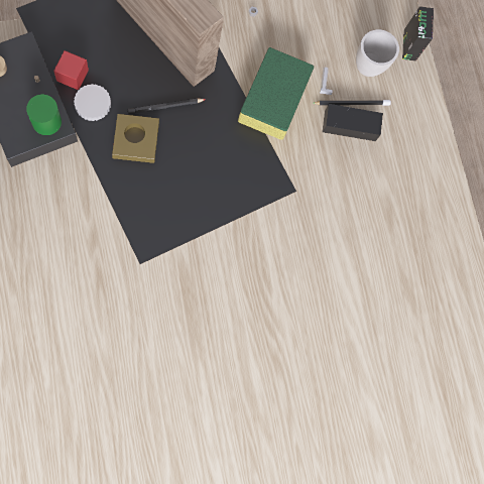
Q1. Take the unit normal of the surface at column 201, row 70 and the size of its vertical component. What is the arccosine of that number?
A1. 90 deg

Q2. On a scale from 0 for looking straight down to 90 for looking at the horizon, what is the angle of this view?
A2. 15 deg

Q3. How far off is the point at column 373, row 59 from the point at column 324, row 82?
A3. 9.0 cm

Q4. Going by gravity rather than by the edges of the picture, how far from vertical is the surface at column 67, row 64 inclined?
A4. 90 deg

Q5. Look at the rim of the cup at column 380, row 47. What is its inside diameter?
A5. 5.1 cm

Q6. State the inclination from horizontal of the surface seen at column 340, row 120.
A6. 0 deg

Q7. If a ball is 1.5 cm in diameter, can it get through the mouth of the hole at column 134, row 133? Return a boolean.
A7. True

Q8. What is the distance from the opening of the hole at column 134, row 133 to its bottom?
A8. 1.5 cm

